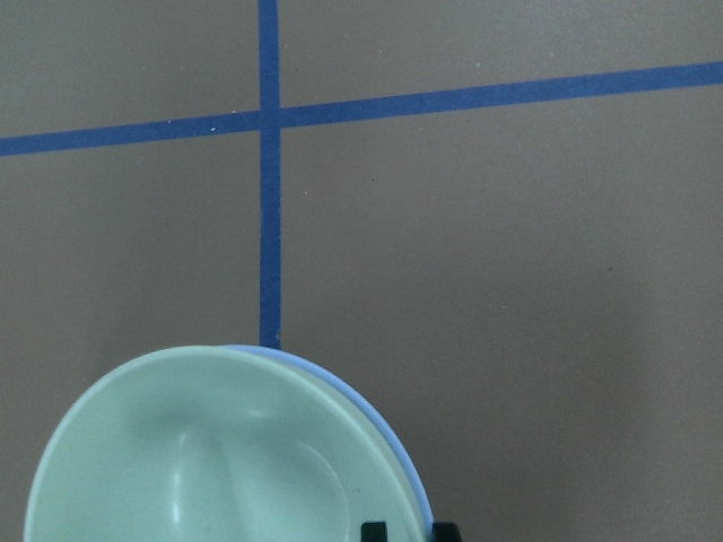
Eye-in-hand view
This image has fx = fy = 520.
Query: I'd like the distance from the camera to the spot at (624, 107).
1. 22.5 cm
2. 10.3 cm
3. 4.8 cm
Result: 1
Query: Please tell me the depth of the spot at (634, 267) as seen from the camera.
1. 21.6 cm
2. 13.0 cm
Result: 1
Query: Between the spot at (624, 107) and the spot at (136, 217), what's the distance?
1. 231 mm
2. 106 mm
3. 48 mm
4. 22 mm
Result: 1
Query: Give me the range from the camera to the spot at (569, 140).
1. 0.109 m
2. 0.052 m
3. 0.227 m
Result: 3
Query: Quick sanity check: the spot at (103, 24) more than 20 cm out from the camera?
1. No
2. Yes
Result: 2
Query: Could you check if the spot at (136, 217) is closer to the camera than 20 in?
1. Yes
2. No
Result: 1
